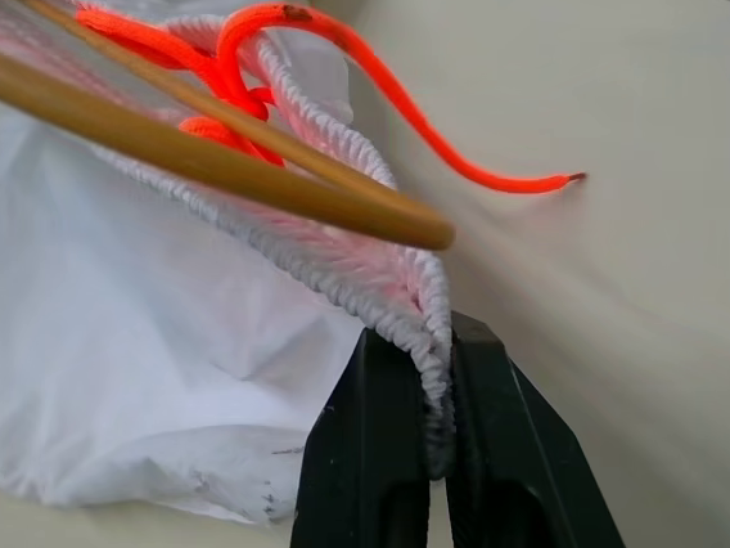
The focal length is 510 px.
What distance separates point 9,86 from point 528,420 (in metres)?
0.08

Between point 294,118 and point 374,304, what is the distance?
4.3 centimetres

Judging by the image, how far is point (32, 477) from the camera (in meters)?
0.18

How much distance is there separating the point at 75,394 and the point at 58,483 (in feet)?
0.10

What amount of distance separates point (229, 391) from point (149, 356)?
0.04 m

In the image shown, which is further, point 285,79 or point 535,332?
point 535,332

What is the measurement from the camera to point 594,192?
0.16m

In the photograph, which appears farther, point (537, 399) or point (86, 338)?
point (86, 338)

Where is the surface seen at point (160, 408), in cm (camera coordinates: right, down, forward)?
(-6.9, 4.5, 16.9)

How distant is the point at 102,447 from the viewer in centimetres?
17.2

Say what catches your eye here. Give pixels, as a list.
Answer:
- orange-red drawstring (379, 72)

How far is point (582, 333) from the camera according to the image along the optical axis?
147 mm

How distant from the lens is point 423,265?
75 mm

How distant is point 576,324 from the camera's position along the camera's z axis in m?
0.15

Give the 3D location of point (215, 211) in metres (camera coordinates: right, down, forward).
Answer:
(-0.022, -0.009, 0.074)

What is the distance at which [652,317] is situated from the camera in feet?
0.47

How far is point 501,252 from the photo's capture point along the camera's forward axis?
166 mm

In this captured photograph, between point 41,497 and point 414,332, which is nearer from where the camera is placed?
point 414,332
